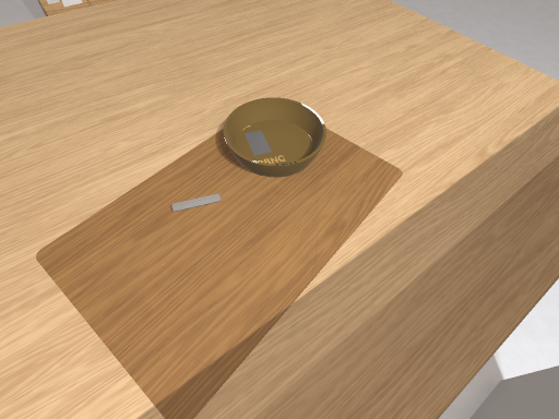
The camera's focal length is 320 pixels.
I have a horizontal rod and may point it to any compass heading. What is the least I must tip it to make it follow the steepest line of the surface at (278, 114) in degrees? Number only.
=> 68
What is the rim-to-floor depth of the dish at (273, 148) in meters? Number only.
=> 0.026
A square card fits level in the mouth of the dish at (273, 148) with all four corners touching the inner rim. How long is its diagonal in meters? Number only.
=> 0.113
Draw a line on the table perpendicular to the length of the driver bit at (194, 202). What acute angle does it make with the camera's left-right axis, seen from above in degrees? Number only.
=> 69
